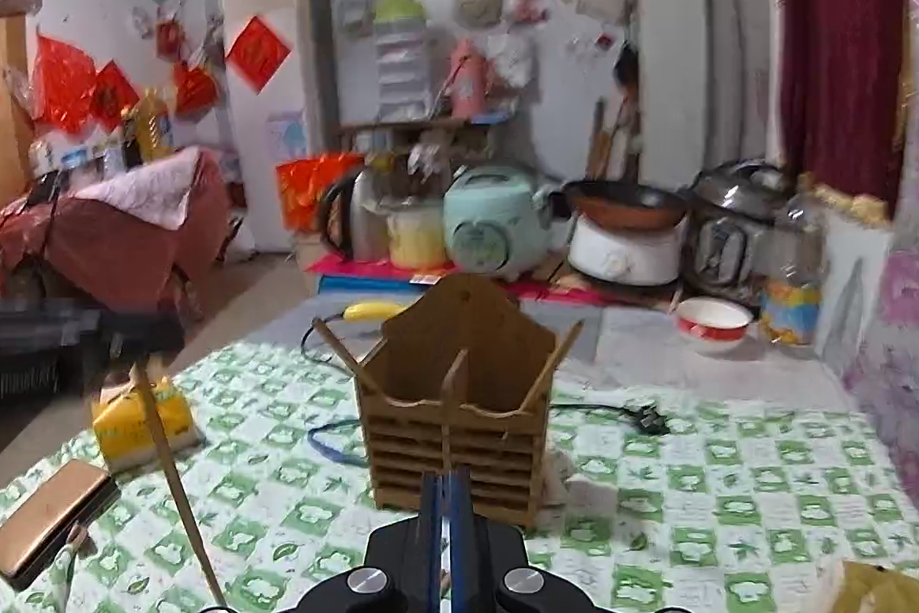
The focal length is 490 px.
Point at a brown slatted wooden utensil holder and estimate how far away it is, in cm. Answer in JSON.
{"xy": [452, 388], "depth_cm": 35.1}
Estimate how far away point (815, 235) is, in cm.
59.2
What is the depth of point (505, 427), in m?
0.342
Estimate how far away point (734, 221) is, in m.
0.736
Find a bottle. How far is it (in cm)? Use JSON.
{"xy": [794, 288], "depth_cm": 60.2}
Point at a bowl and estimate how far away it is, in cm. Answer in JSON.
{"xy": [711, 324], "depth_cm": 64.9}
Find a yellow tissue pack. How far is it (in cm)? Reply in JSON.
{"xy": [119, 423], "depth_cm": 42.5}
